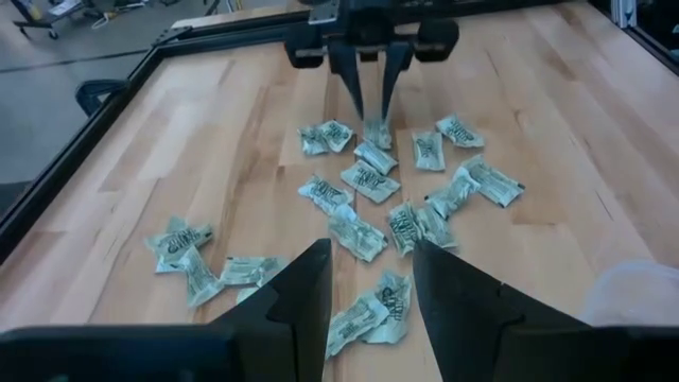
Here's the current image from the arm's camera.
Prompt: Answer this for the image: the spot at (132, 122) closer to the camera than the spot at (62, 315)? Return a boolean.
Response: False

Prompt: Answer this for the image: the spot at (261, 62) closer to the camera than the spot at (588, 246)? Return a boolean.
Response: False

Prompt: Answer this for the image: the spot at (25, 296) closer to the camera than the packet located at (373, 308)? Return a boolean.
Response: False

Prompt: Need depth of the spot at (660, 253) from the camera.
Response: Approximately 25.1 centimeters

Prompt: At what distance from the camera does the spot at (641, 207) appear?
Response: Approximately 27.9 centimeters

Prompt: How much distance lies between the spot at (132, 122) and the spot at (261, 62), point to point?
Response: Approximately 21.4 centimeters

